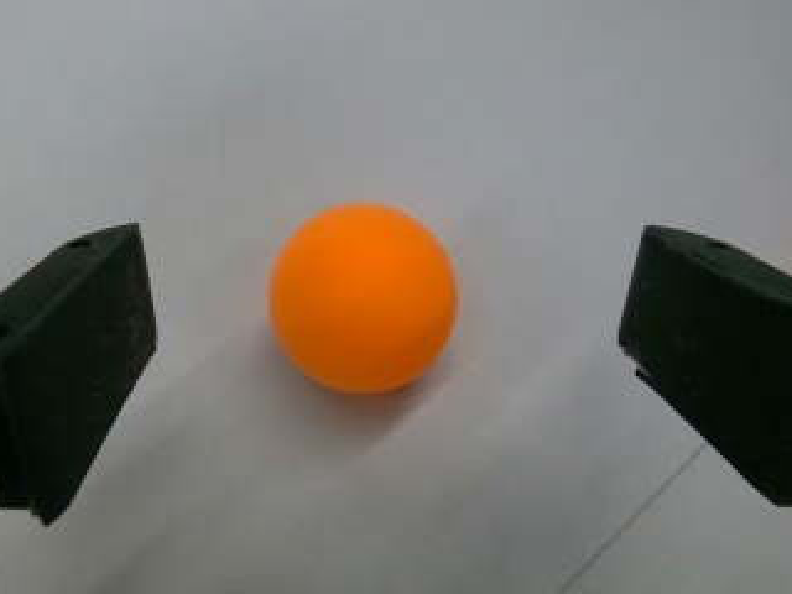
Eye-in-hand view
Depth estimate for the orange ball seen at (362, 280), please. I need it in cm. 10.2
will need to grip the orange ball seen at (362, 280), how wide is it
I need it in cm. 3.8
